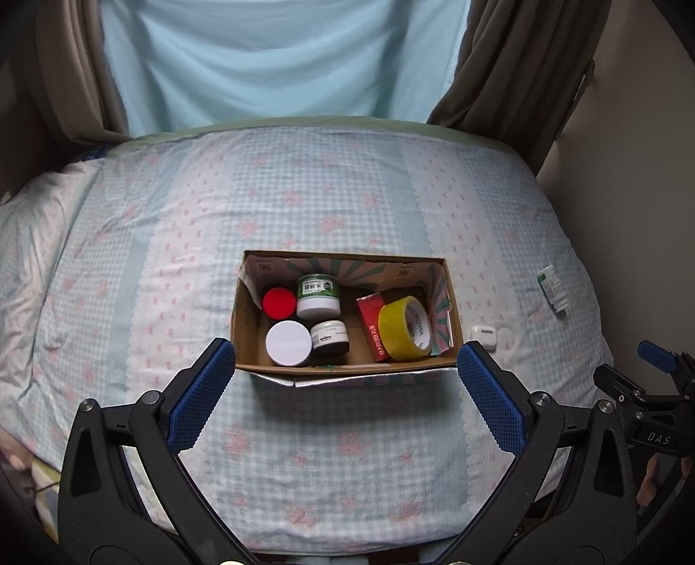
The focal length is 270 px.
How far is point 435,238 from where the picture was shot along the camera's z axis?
21.29 inches

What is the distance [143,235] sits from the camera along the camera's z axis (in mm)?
479

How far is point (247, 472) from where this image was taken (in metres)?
0.297

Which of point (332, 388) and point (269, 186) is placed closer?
point (332, 388)

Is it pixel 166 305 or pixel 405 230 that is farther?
pixel 405 230

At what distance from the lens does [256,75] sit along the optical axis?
737mm

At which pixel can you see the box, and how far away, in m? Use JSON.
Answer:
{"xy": [343, 370], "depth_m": 0.315}

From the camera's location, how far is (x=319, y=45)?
67.0 centimetres

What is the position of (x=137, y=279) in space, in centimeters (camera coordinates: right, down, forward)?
(-43.5, 2.8, 42.9)

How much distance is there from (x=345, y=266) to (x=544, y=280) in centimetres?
46.1

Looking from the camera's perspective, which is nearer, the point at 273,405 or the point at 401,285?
the point at 273,405

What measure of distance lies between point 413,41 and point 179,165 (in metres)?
0.854

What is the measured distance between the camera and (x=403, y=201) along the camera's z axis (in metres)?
0.582

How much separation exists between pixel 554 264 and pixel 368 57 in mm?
880

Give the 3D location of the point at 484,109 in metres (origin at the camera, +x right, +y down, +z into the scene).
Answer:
(0.460, -0.524, 0.697)

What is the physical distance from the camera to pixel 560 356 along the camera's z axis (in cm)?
42.6

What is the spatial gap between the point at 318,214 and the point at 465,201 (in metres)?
0.361

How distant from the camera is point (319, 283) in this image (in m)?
0.401
